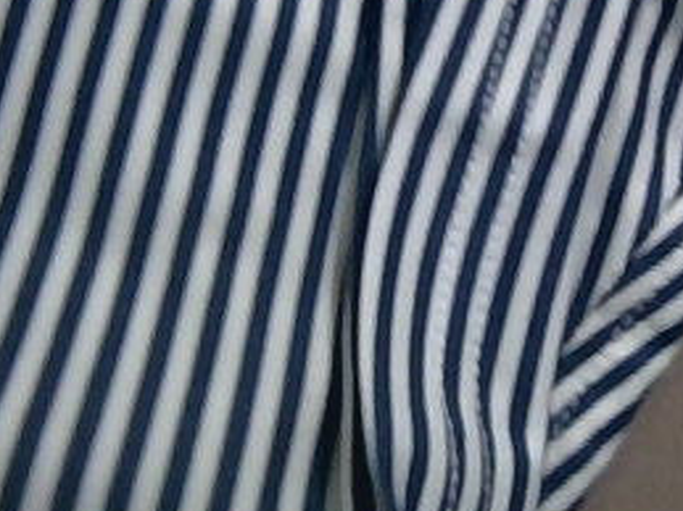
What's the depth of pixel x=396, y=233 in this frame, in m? 0.179 meters
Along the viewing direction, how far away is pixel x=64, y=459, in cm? 17.4 centimeters
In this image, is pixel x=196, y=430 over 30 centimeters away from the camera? No
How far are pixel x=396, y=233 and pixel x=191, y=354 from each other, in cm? 3.4 centimeters
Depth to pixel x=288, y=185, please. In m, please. 0.184 meters
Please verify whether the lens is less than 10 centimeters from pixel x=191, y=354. No
